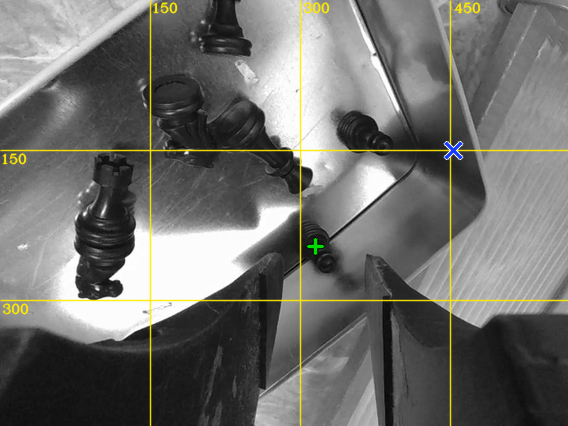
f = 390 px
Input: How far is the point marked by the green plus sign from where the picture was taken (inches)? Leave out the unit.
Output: 6.7
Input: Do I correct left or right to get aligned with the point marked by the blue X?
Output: right
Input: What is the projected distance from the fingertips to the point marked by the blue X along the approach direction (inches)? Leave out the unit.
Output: 1.2
